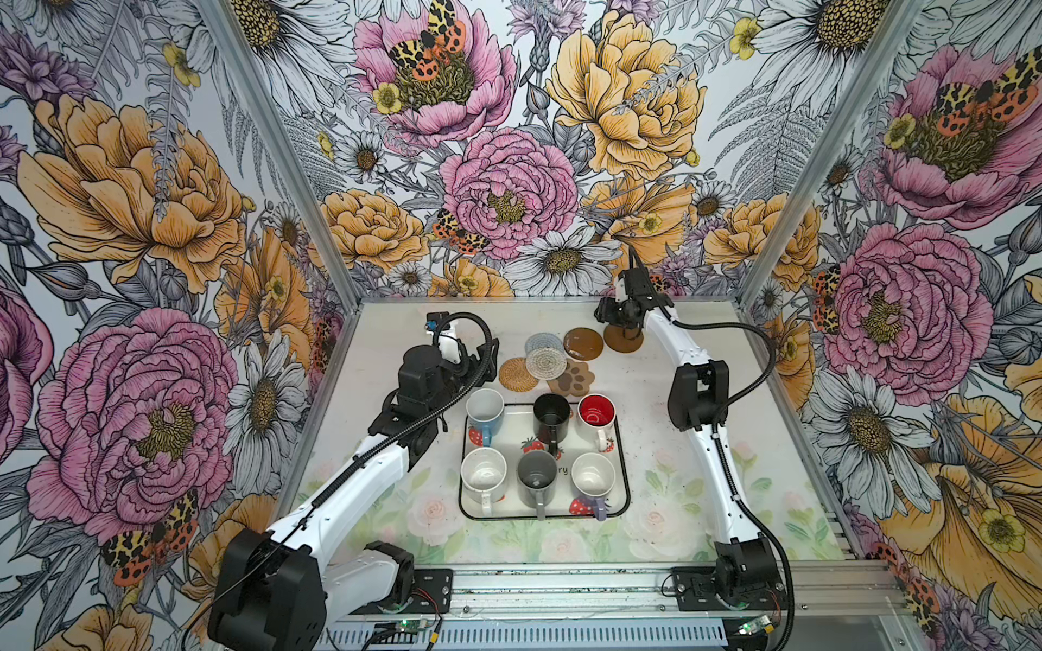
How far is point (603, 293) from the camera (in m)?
1.287
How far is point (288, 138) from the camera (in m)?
0.915
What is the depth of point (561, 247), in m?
1.148
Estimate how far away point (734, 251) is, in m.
1.166
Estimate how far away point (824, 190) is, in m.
0.959
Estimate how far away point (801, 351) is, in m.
1.035
